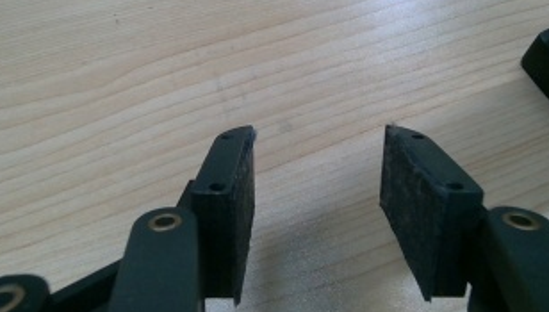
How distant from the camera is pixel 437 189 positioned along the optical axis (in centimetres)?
7.3

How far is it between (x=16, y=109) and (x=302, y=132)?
0.423 ft

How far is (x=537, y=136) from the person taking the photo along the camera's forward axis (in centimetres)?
14.4

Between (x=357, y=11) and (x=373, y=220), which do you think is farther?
(x=357, y=11)

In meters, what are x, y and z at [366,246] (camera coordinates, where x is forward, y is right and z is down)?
(0.128, 0.030, 0.030)

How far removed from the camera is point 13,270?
5.27 inches

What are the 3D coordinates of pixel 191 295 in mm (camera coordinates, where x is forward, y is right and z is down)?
(55, -12, 19)

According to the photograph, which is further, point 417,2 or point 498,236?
point 417,2

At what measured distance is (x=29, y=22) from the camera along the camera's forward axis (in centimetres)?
20.8

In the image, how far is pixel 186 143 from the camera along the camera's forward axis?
15.6cm

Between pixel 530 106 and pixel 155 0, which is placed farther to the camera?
pixel 155 0

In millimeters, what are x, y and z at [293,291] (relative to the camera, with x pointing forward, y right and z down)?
(123, 6, 42)

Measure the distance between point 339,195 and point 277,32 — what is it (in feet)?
0.298

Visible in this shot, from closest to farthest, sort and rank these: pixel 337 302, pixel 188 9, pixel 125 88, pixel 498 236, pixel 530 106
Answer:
pixel 498 236, pixel 337 302, pixel 530 106, pixel 125 88, pixel 188 9

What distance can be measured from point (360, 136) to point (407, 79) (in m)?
0.037

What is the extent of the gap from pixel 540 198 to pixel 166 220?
0.125 meters

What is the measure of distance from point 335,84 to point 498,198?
0.076 m

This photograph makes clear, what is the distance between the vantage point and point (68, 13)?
0.209m

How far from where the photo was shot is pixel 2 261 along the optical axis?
0.447 feet

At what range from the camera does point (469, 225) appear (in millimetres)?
73

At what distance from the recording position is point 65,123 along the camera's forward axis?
0.167m

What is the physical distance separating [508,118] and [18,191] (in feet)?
0.633

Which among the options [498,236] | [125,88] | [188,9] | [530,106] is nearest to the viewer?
[498,236]
